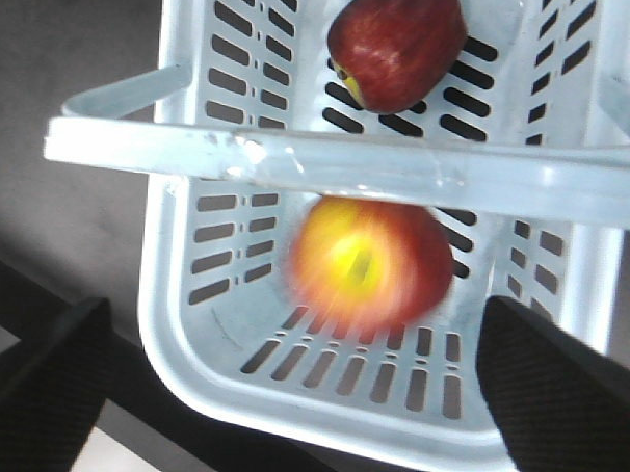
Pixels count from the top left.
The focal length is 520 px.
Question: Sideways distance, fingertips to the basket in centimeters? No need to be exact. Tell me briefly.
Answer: Roughly 15 cm right for the basket.

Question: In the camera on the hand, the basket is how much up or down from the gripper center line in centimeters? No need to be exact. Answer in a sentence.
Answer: Go 3 cm up.

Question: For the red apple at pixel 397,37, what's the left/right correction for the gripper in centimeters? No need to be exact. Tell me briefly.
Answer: Just about 6 cm right.

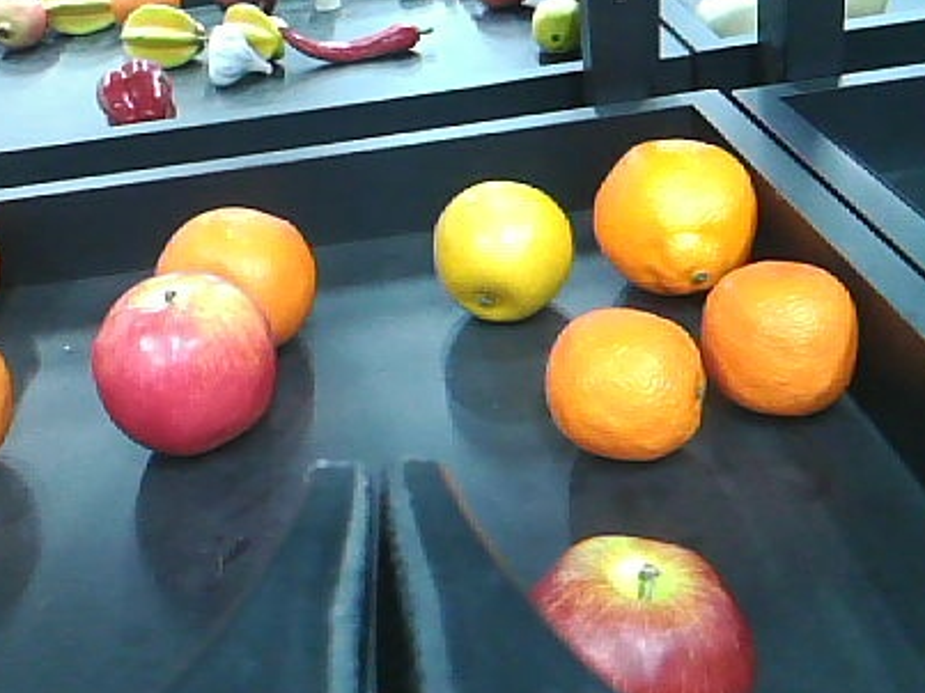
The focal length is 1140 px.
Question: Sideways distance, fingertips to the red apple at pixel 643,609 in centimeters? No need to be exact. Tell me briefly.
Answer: Roughly 9 cm right for the red apple at pixel 643,609.

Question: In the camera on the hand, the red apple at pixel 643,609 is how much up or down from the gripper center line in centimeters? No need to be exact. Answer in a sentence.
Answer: Go 16 cm down.

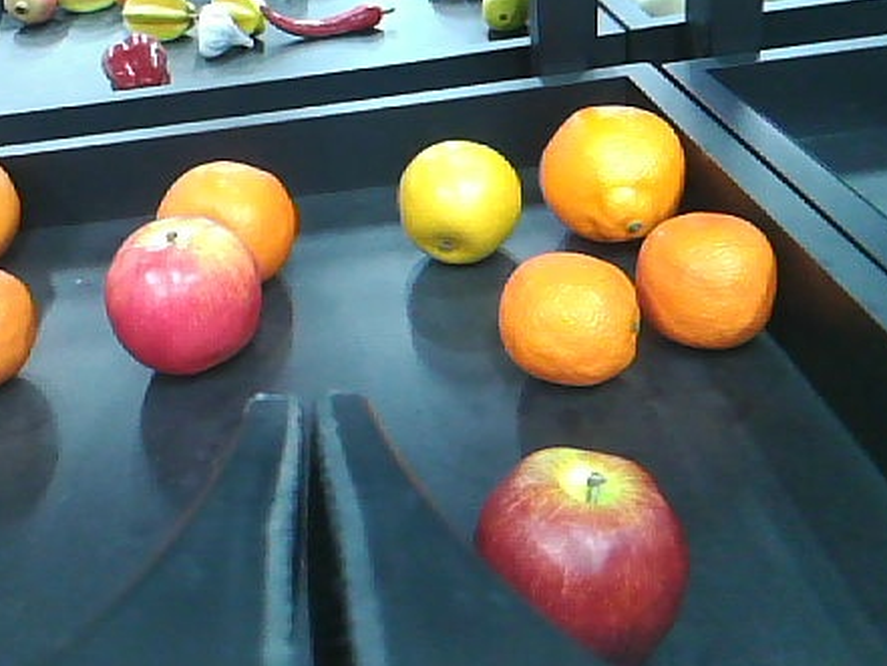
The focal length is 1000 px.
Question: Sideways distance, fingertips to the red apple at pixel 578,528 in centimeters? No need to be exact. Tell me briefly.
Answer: Roughly 10 cm right for the red apple at pixel 578,528.

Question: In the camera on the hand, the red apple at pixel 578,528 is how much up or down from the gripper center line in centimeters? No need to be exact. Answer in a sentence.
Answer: Go 16 cm down.

